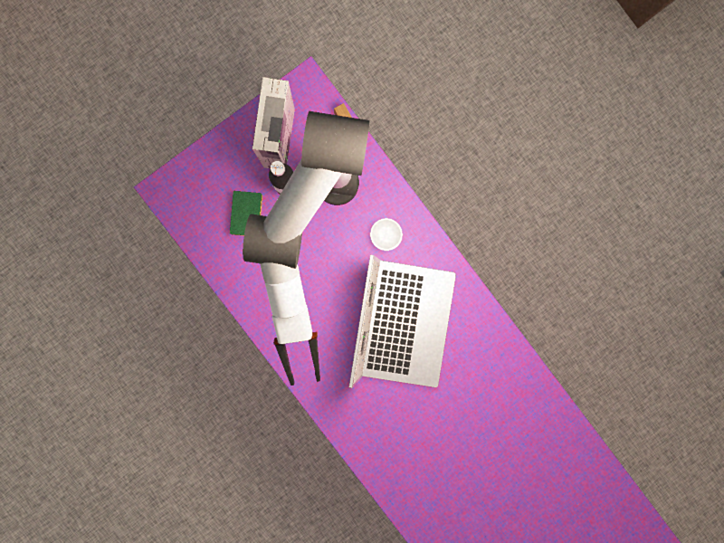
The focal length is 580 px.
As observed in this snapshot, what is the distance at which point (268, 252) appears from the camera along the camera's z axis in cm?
100.4

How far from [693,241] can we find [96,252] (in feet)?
8.018

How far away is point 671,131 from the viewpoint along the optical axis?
7.903 ft

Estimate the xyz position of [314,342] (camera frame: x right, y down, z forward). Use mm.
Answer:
(-92, 138, 1118)

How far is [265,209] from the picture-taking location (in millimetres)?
1509

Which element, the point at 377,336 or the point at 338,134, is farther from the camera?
the point at 377,336

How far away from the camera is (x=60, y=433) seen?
2271 millimetres

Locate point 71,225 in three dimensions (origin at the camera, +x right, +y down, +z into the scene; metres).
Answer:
(-1.154, -0.181, 2.284)

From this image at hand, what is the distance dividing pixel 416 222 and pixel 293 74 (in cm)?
50.6

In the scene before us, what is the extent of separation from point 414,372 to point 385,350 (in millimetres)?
95

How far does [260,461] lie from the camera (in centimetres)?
230.7

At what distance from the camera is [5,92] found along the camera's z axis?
2.280m

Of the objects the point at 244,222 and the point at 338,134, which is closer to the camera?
the point at 338,134

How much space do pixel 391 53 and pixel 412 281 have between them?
124.5 cm

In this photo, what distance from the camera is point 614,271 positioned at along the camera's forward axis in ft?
7.835

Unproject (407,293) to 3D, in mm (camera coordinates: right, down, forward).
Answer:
(120, 58, 1512)

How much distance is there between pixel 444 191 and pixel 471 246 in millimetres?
250

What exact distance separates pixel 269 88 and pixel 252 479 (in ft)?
5.304

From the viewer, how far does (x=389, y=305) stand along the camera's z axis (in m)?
1.508

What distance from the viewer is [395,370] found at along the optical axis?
1507mm
